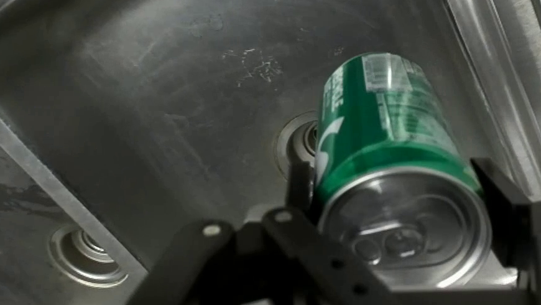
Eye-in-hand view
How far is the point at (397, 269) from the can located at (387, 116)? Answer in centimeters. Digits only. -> 5.0
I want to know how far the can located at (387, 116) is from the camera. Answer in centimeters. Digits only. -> 14.9
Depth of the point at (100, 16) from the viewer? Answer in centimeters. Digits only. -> 46.3
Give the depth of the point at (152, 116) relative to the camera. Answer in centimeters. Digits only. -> 52.0
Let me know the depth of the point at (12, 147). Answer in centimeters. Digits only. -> 41.6
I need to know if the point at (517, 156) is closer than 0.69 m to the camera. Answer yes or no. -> Yes
